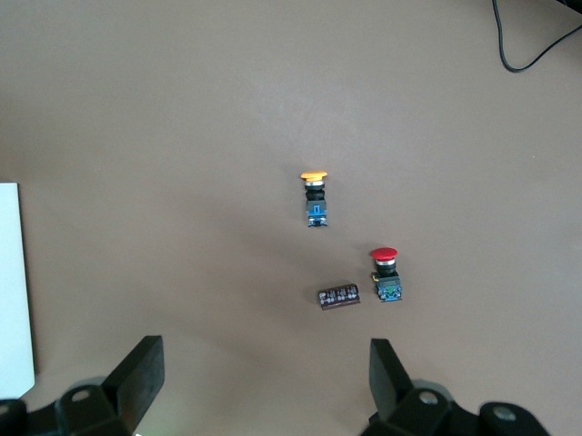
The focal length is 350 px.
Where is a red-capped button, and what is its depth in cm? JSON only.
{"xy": [383, 254], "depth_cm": 53.5}
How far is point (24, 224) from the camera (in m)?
0.572
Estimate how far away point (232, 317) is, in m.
0.580
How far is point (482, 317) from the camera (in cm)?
56.2
